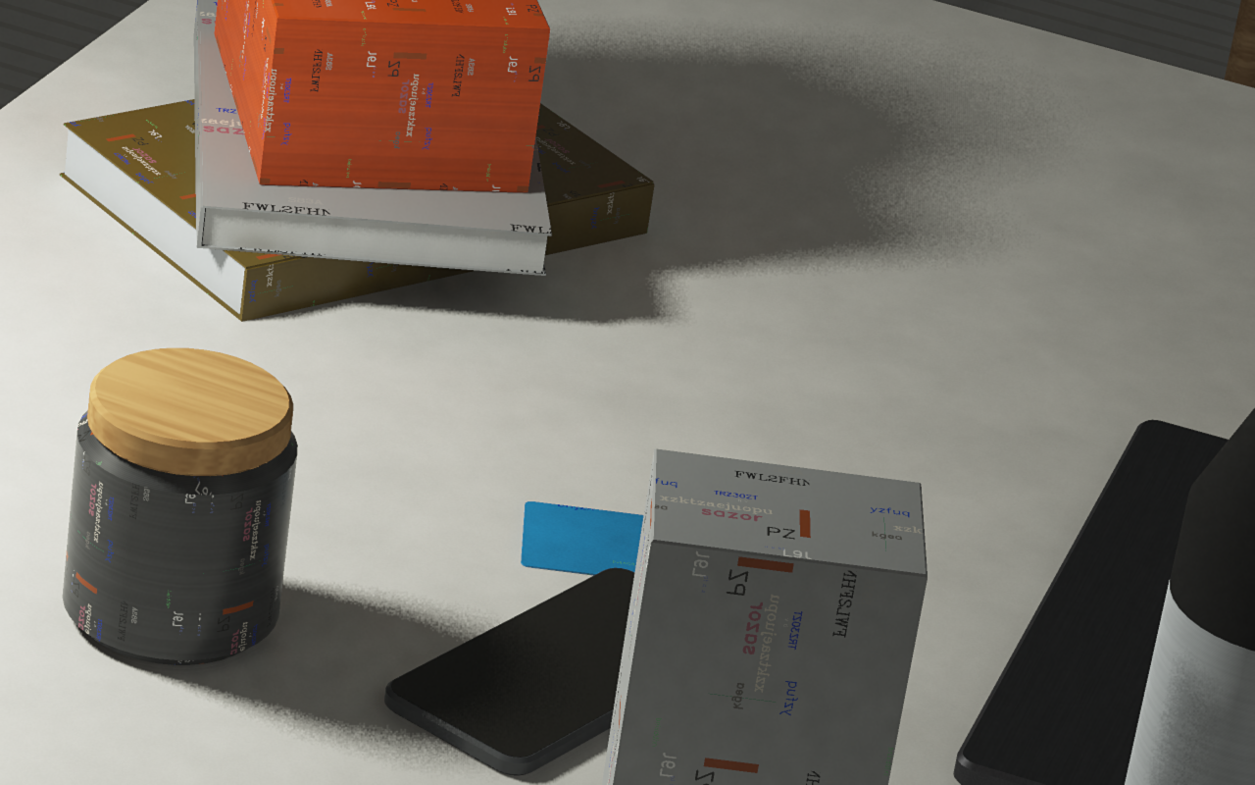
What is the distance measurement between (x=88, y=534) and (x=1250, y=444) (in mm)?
459

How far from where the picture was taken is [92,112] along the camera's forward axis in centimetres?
223.4

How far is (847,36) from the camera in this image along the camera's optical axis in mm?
2437

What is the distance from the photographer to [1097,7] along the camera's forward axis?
13.778 feet

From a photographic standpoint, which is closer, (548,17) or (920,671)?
(920,671)

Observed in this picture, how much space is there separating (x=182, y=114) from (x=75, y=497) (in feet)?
1.383

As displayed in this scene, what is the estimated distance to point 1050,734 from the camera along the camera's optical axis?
1826mm

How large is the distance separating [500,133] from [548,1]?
346 mm

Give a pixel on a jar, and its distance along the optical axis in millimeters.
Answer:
[180,506], 1767 millimeters

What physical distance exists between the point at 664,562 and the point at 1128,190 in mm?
773

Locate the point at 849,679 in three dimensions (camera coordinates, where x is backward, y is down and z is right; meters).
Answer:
(-1.615, 0.100, 0.077)

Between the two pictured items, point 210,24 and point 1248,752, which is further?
point 210,24

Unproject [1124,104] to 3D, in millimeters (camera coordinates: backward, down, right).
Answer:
(-2407, -149, 257)

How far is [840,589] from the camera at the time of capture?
1598mm

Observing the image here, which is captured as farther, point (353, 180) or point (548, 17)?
point (548, 17)

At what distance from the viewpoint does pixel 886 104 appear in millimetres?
2367

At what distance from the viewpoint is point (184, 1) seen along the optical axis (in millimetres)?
2363

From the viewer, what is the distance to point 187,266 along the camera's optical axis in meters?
2.097
